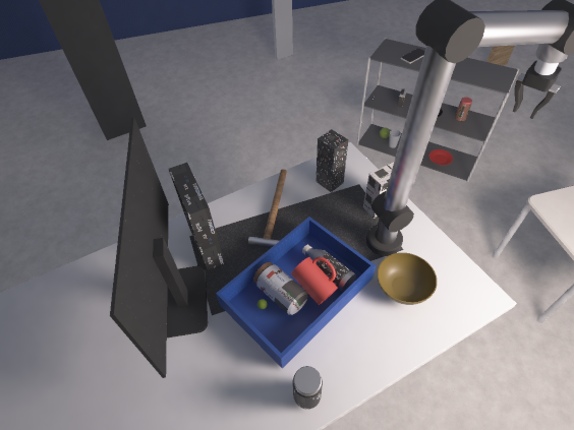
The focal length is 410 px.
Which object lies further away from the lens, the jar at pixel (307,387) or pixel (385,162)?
pixel (385,162)

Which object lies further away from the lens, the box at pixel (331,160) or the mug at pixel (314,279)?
the box

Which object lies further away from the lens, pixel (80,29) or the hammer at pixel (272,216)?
pixel (80,29)

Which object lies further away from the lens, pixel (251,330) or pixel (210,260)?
pixel (210,260)

